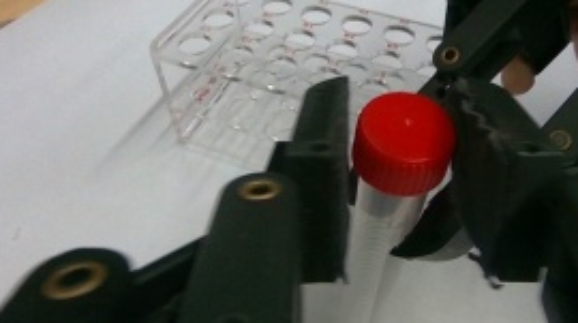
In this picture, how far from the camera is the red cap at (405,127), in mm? 96 mm
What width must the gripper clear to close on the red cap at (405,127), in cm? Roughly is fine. 2 cm
